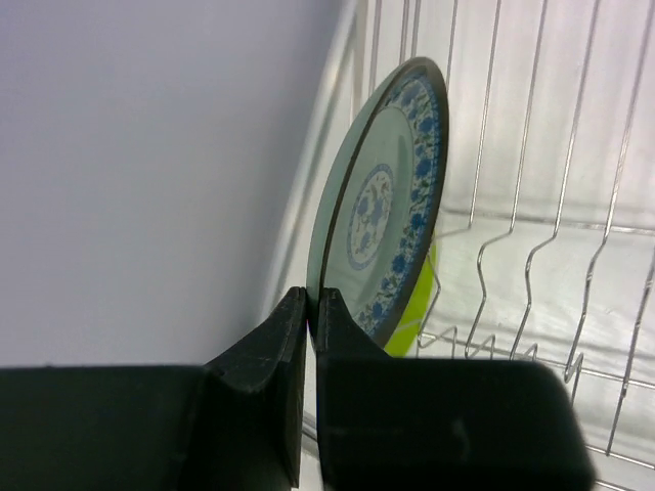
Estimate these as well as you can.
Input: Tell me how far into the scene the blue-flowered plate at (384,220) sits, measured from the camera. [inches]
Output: Maybe 7.6 in.
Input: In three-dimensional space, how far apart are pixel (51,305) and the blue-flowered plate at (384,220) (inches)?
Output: About 8.7 in.
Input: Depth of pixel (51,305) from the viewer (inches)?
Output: Close to 10.1 in.
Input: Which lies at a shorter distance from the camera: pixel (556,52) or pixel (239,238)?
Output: Looks like pixel (556,52).
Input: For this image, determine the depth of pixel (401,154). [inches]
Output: I'd estimate 7.3 in.
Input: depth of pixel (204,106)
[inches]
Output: Roughly 11.7 in from the viewpoint.
